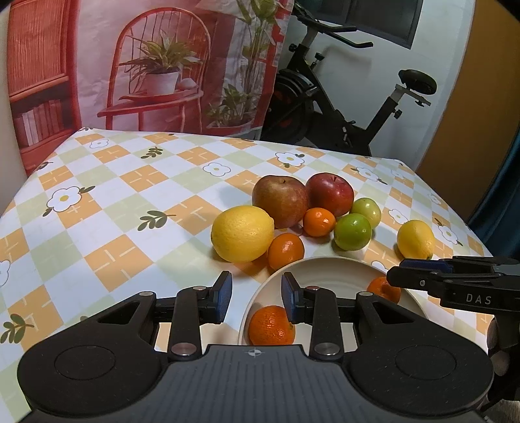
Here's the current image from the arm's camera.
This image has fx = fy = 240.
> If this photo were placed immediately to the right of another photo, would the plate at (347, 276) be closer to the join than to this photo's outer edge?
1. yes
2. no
2
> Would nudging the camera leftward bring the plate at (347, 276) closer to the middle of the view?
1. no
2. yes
1
